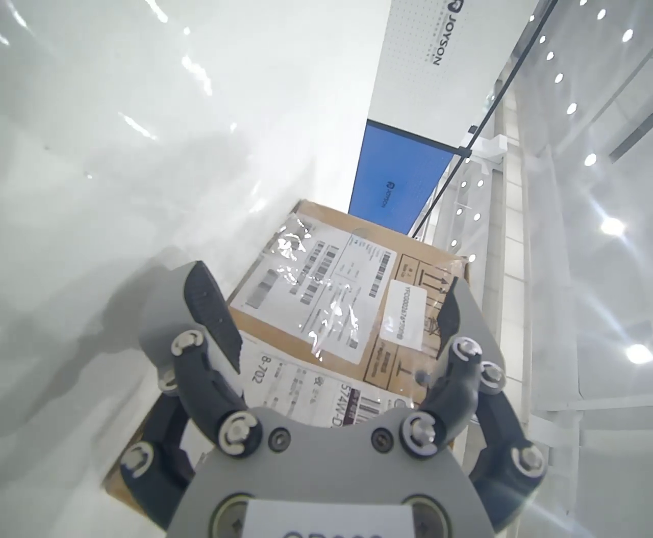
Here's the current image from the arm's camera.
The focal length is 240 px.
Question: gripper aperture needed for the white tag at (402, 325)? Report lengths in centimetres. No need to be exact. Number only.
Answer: 3

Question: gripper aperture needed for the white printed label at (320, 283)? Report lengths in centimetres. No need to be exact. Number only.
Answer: 10

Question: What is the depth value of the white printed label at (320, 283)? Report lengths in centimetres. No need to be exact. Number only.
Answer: 19

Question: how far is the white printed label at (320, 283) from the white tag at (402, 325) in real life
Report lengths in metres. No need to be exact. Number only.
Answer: 0.07

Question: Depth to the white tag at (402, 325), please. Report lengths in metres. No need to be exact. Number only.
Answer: 0.17

